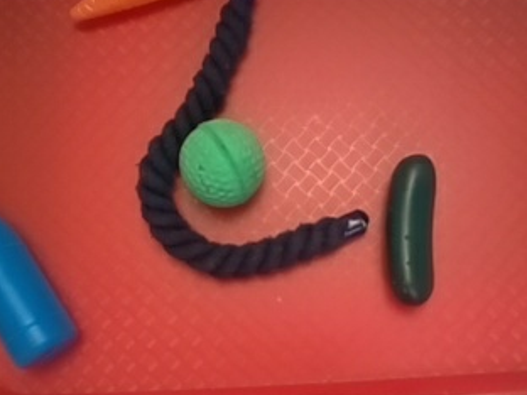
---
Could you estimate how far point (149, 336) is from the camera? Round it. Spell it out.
Eleven inches
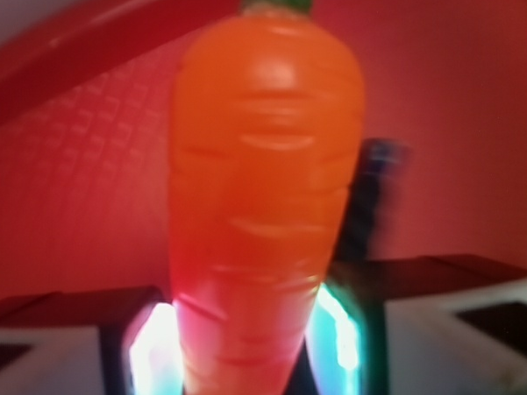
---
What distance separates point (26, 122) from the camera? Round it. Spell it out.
Four inches
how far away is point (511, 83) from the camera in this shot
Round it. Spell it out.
Five inches
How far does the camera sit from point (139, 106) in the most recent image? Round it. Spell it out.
Four inches
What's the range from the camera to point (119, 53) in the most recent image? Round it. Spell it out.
Four inches
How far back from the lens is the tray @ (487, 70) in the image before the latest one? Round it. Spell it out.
Twelve inches
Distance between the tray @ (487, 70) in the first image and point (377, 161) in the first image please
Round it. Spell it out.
Three inches
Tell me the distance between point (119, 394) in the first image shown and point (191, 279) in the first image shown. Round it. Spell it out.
Three inches
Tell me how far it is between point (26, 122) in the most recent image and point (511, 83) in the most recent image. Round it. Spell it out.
Nine inches
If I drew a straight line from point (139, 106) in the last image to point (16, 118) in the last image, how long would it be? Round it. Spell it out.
Two inches
